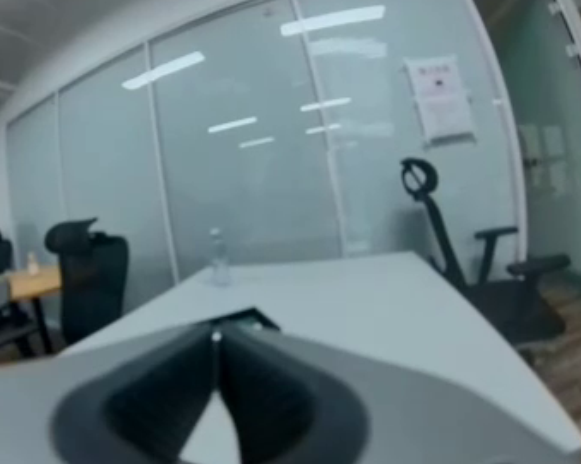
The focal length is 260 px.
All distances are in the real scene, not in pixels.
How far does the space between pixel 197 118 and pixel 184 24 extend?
744mm

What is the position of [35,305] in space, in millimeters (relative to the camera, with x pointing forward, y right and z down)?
(1352, -1906, 662)

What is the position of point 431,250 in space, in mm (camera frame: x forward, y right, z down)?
(1422, 774, 113)

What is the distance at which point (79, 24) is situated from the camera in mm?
1418

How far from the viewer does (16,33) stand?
120.5cm

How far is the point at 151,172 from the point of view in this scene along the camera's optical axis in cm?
154.4

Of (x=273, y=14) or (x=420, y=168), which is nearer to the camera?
(x=420, y=168)

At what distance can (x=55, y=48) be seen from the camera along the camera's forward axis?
1.48 m

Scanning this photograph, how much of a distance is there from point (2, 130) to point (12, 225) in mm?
1241

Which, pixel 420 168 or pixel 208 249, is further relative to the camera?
pixel 208 249

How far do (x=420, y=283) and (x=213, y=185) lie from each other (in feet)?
3.95

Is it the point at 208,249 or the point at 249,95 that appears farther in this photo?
the point at 208,249

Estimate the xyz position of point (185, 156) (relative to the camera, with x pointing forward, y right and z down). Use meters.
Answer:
(1.501, -0.655, -0.484)

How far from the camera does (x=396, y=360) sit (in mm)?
482

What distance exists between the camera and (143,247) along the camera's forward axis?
1.64 meters

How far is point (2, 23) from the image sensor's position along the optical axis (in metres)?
1.13

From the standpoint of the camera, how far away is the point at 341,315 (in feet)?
2.27

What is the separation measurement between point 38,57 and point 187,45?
209.6 centimetres

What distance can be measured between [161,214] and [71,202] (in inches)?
40.07

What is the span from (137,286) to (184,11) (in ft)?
6.96

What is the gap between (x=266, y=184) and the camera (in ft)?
4.82

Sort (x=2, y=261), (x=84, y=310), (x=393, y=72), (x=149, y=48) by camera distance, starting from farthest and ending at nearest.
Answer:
(x=2, y=261) → (x=149, y=48) → (x=393, y=72) → (x=84, y=310)

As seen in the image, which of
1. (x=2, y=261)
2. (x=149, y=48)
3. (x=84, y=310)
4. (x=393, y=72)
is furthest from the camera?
(x=2, y=261)
